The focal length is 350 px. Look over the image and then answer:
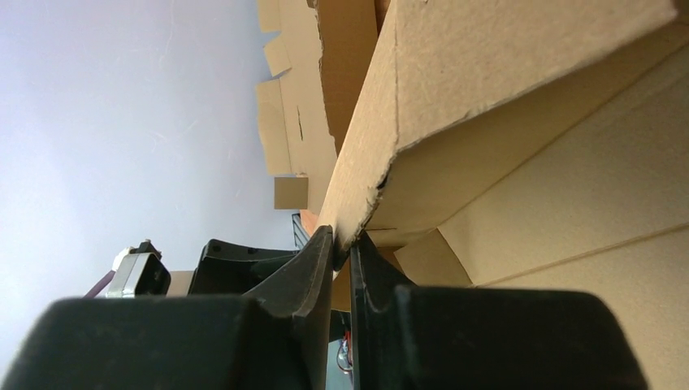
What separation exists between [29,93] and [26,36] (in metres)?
0.085

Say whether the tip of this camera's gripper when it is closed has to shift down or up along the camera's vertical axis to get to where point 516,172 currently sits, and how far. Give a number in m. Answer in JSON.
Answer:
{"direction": "up", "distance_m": 0.029}

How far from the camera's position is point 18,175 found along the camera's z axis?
0.578 metres

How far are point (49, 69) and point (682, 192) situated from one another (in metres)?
0.754

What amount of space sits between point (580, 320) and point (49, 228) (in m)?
0.802

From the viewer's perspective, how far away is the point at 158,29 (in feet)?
1.927

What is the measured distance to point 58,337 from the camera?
0.104 ft

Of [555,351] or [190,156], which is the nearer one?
[555,351]

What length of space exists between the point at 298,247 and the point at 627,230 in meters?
0.699

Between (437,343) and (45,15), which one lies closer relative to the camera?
(437,343)

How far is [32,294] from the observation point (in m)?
0.641

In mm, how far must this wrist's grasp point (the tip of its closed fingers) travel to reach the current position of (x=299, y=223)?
622

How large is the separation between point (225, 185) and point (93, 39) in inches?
12.79

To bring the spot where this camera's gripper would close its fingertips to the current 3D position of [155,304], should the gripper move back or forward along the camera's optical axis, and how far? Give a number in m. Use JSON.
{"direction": "back", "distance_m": 0.116}

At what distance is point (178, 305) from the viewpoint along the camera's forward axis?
0.034m

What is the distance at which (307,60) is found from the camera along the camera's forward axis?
49.2cm

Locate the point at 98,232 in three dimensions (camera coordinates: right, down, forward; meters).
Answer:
(-0.456, 0.075, 0.650)

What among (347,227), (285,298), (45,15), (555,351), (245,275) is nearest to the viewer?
(555,351)

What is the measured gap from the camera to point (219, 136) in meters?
0.678

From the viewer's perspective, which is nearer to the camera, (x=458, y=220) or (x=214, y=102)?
(x=458, y=220)

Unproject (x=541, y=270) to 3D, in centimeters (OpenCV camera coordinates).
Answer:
(10.9, 4.2, 18.8)

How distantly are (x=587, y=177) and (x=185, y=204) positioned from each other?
682 mm

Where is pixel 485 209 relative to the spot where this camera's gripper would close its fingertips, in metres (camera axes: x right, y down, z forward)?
(0.095, -0.008, 0.065)

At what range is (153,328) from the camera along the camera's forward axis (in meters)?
0.032

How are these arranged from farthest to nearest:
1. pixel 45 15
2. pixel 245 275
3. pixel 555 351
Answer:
pixel 45 15 > pixel 245 275 > pixel 555 351

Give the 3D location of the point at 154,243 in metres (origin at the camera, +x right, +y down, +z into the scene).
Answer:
(-0.372, 0.101, 0.693)

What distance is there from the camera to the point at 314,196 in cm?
58.2
